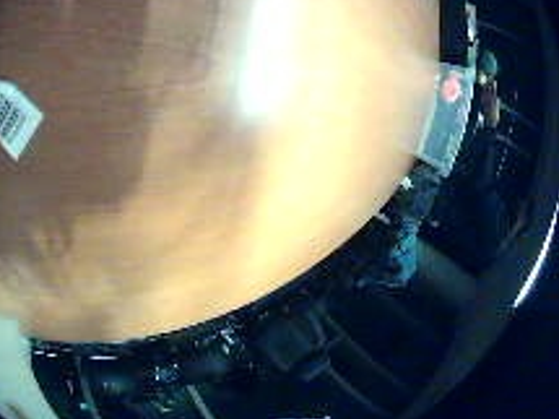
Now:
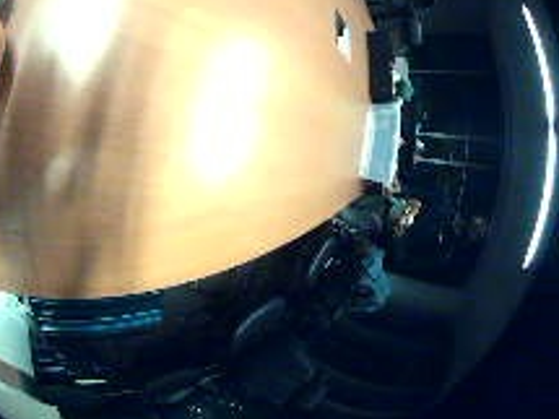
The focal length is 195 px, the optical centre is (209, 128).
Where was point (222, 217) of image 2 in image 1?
[186, 298]
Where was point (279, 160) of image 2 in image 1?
[303, 206]
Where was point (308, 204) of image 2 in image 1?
[345, 224]
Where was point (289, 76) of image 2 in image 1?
[346, 36]
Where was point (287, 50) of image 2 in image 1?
out of view
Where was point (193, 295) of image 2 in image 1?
hidden
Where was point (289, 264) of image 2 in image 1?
hidden
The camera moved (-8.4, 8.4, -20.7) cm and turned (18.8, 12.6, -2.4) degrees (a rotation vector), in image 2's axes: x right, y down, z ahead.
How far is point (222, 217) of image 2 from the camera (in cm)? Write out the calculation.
In image 1: (186, 298)
Lens distortion: too large to triangulate
Estimated depth ≈ 29.9 cm
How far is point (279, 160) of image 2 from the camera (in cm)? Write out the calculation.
In image 1: (303, 206)
Lens distortion: too large to triangulate
Estimated depth ≈ 37.6 cm
